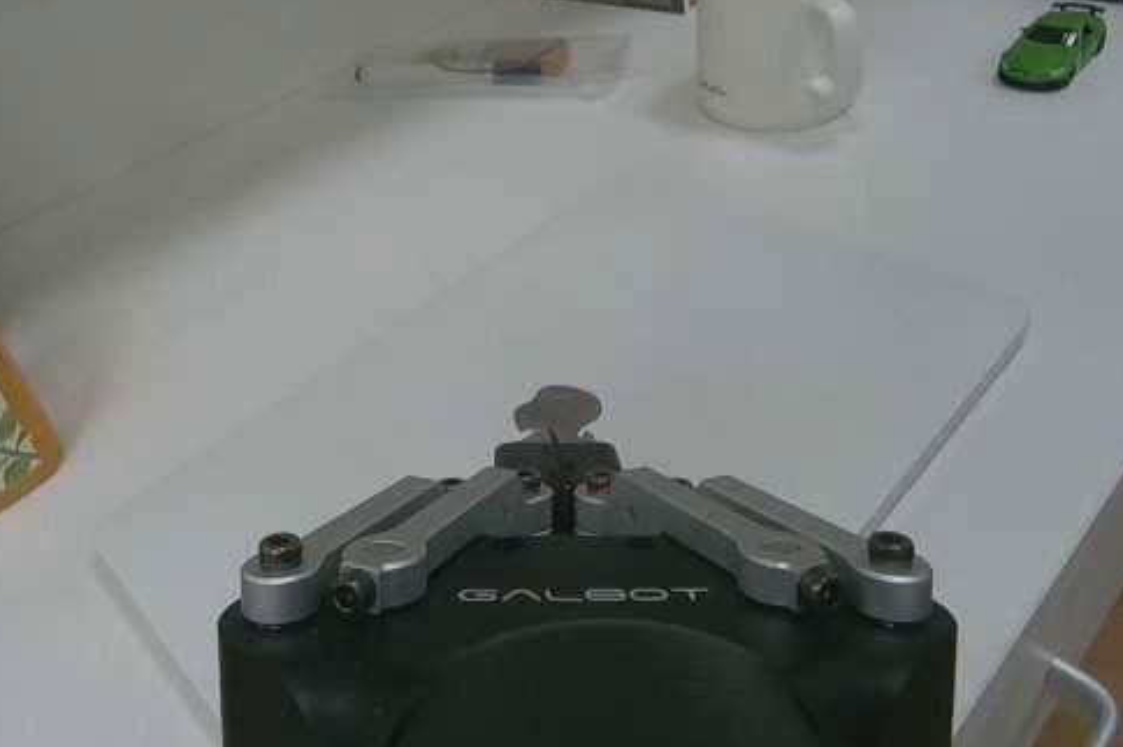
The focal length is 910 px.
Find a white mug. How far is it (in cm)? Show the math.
Position in the image: (778, 31)
Edges: (700, 28), (856, 25)
Size in the image = sqrt((856 - 700)^2 + (28 - 25)^2) = 156 px
Real size: about 8.5 cm
Distance = focal length * real size / size in the image = 910 * 8.5 / 156 = 49.6 cm
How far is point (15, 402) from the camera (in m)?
0.363
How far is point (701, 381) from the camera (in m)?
0.360
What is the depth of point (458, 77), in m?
0.634
